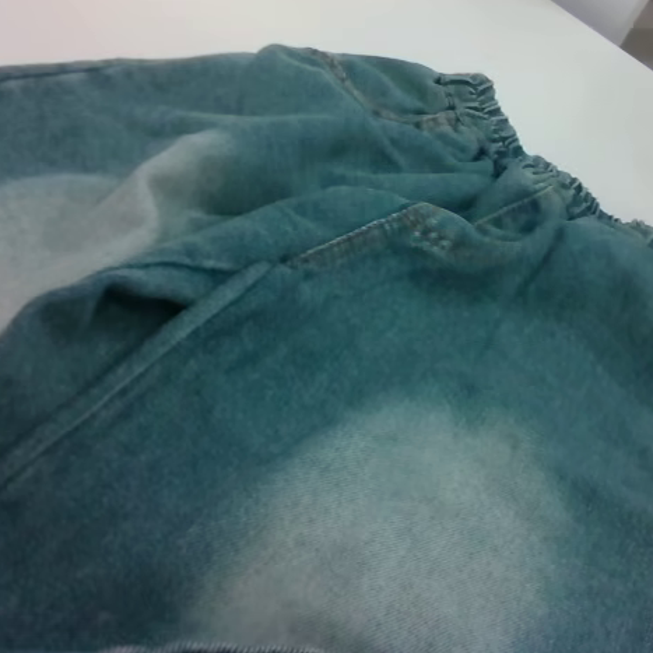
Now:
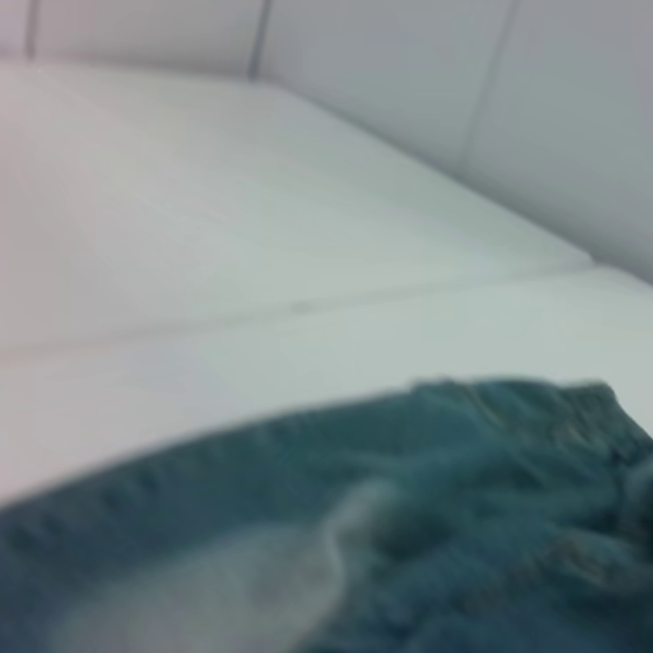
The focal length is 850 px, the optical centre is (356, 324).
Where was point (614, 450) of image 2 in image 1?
[482, 146]
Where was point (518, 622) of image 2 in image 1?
[353, 291]
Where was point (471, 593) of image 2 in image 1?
[305, 254]
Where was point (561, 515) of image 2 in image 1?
[415, 194]
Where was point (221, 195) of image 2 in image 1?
out of view
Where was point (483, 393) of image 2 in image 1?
[348, 68]
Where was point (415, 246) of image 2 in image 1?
out of view
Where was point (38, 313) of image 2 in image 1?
out of view
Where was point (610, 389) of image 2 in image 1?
[488, 82]
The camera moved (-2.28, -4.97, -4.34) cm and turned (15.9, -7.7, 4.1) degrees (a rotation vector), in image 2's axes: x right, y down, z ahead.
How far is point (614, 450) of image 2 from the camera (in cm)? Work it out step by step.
Match in image 1: (482, 146)
Lens distortion: small
Without the rotation = (482, 146) rotated by (-15.9, 7.7, -4.1) degrees = (594, 370)
Shift in y = 370 - 450 = -80 px
Pixels from centre = 370 - 324 = 46 px
Depth = (focal length × move down - pixels from centre × move ahead) / shift = (850 × (-4.97) - 46 × (-4.34)) / (-80) = (-4224.5 - (-199.64)) / (-80) = -4024.86 / (-80) = 50.3 cm
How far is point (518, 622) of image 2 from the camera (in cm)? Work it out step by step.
Match in image 1: (353, 291)
Lens distortion: small
Without the rotation = (353, 291) rotated by (-15.9, 7.7, -4.1) degrees = (476, 528)
Shift in y = 528 - 622 = -94 px
Pixels from centre = 528 - 324 = 204 px
Depth = (focal length × move down - pixels from centre × move ahead) / shift = (850 × (-4.97) - 204 × (-4.34)) / (-94) = (-4224.5 - (-885.36)) / (-94) = -3339.14 / (-94) = 35.5 cm
